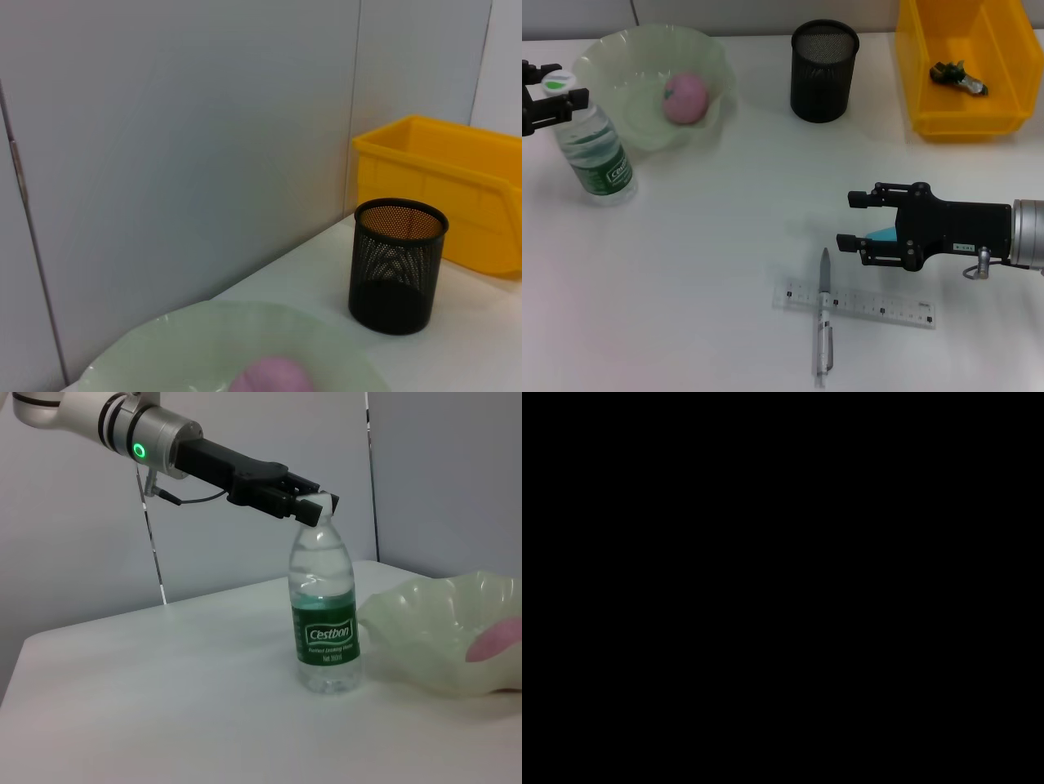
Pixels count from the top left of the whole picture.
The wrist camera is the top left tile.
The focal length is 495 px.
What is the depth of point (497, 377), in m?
0.421
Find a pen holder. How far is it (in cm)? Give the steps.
Location: (397, 264)
Edges: (380, 333), (405, 199)
Span in the image = √((405 − 380)² + (333 − 199)²) = 136 px
Actual span ≈ 13.0 cm
Depth = focal length × actual span ÷ span in the image = 495 × 13.0 ÷ 136 = 47.3 cm
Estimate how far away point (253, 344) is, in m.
0.410
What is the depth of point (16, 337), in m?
0.375
